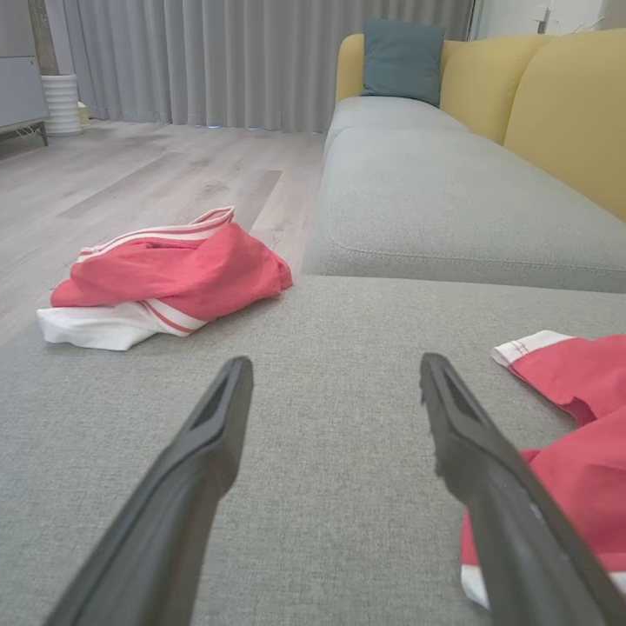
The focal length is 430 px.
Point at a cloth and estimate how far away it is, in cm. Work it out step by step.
Pixel: (169, 276)
Edges: (37, 316), (273, 253)
Apparent span = √((273 - 37)² + (316 - 253)²) = 244 px
Actual span ≈ 19.5 cm
Depth = focal length · actual span / apparent span = 430 · 19.5 / 244 = 34.4 cm
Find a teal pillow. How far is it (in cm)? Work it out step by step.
Pixel: (401, 44)
Edges: (364, 59), (440, 65)
Apparent span = √((440 - 364)² + (65 - 59)²) = 76 px
Actual span ≈ 43.3 cm
Depth = focal length · actual span / apparent span = 430 · 43.3 / 76 = 245.0 cm
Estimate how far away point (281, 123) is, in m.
3.455
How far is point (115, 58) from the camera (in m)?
3.225
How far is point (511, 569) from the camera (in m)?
0.060
